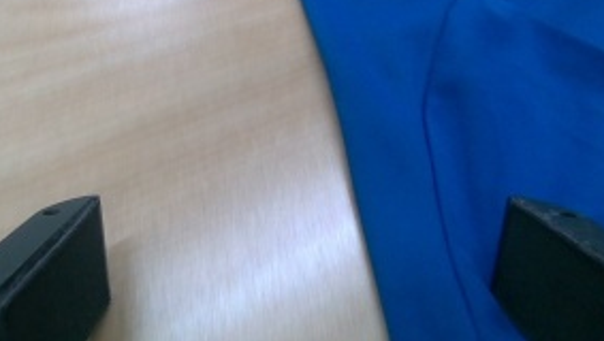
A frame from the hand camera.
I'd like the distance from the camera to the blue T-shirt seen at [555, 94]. 11.7 centimeters.
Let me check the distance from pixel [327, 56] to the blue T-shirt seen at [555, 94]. 5.8 centimeters.
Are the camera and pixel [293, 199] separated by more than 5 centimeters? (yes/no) Yes.
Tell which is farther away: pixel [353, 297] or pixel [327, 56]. Pixel [327, 56].
